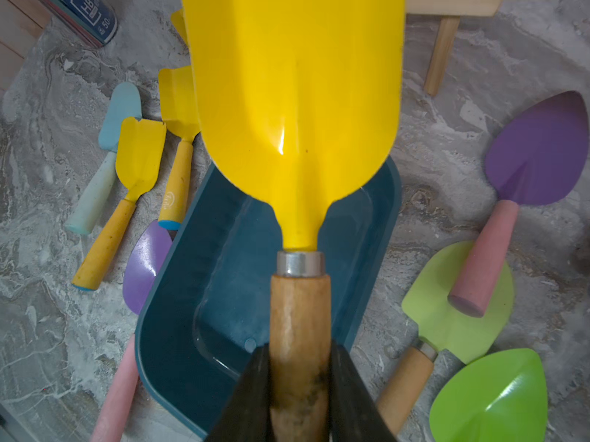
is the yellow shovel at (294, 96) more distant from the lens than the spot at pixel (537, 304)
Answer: No
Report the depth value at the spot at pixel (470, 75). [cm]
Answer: 25.8 cm
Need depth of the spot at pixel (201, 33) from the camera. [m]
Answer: 0.082 m
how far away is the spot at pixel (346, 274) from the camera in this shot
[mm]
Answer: 243 mm
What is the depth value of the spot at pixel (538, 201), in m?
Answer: 0.220 m
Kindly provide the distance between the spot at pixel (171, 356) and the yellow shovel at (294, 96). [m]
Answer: 0.248 m
